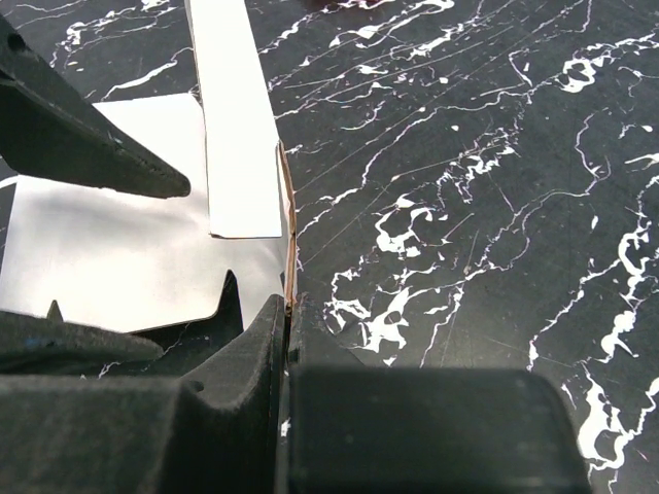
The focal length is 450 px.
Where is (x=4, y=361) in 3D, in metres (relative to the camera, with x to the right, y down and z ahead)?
(-0.095, 0.034, 0.126)

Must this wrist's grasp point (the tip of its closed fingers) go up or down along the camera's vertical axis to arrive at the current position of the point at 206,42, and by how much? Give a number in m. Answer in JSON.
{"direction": "up", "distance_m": 0.096}

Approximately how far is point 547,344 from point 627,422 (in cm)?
4.5

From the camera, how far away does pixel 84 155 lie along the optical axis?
174 millimetres

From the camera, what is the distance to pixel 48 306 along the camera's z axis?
195 mm

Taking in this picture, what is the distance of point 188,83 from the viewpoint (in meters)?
0.324

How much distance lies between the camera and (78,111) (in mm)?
159

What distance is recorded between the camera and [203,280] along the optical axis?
202 millimetres

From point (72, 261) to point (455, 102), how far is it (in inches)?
10.16

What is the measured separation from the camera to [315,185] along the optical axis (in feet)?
0.894

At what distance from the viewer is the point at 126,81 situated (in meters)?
0.326

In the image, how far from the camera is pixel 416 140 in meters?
0.293

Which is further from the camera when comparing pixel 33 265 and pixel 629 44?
pixel 629 44

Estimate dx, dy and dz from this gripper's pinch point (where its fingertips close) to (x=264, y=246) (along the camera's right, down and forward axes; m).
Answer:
(-0.018, -0.019, 0.063)

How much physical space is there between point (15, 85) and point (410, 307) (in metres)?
0.188

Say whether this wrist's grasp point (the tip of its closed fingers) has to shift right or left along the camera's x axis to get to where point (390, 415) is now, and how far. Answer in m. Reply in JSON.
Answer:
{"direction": "right", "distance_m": 0.018}

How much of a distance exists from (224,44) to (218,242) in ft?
0.288

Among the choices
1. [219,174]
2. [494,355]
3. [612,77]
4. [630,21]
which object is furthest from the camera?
[630,21]

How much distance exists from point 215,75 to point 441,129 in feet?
0.602

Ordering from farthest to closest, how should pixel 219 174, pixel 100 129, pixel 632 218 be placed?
1. pixel 632 218
2. pixel 100 129
3. pixel 219 174

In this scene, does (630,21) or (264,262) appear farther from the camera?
(630,21)

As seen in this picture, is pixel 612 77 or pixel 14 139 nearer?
pixel 14 139

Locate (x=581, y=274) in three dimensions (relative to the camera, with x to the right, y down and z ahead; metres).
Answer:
(0.134, 0.015, 0.241)

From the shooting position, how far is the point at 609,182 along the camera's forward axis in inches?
10.81

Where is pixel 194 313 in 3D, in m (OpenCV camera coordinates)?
(-0.060, 0.029, 0.194)

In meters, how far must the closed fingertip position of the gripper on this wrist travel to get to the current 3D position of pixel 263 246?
0.068

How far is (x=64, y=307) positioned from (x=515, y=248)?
229 millimetres
